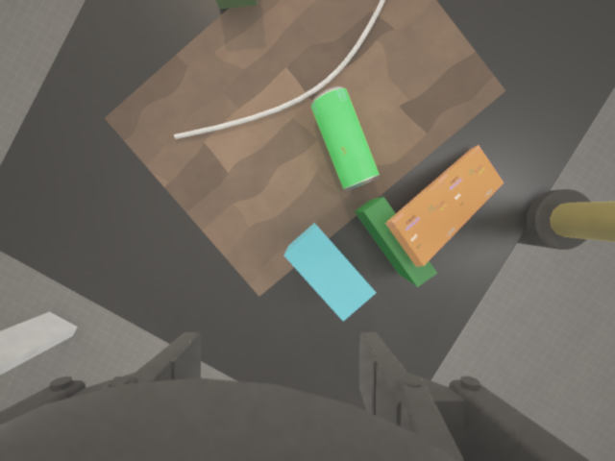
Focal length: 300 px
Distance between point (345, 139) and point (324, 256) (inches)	6.2
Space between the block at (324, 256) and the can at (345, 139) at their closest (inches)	2.5
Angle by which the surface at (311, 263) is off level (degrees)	0
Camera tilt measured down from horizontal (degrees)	86
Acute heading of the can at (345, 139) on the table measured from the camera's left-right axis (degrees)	68
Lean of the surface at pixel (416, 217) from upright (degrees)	66
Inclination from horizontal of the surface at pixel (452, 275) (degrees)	0
